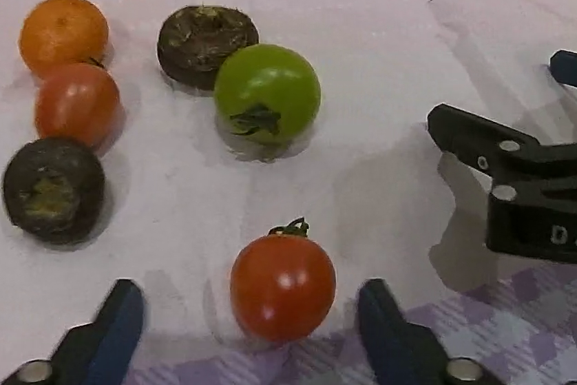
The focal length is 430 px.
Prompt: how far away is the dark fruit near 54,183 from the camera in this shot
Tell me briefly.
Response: Its depth is about 12.4 cm.

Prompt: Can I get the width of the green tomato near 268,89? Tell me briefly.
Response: About 3.6 cm, judging by the image.

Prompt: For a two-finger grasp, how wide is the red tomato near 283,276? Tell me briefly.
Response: I'd put it at 3.1 cm.

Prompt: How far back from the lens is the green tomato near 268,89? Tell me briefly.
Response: It's roughly 13.6 cm from the lens.

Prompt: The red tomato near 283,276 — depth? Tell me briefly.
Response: It's roughly 11.2 cm from the lens.

